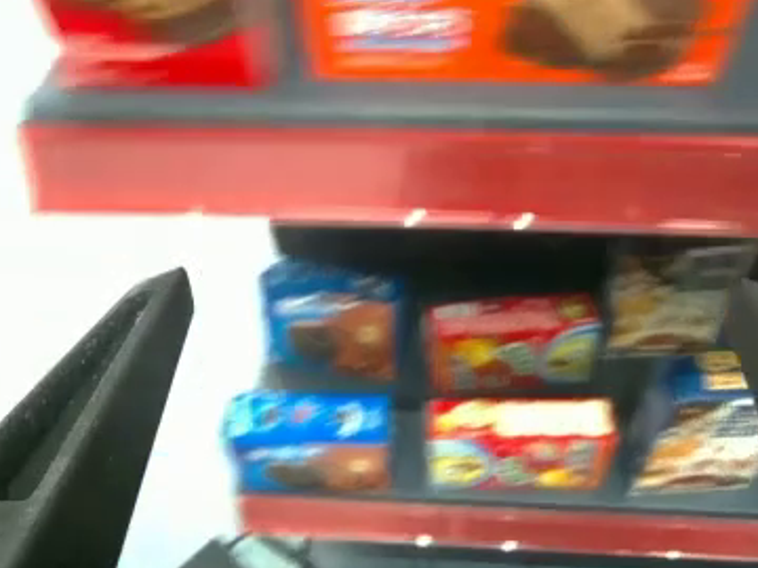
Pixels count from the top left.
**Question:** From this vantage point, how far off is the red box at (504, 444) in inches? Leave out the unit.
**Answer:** 21.6

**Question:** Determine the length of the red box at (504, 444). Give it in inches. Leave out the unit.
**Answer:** 5.8

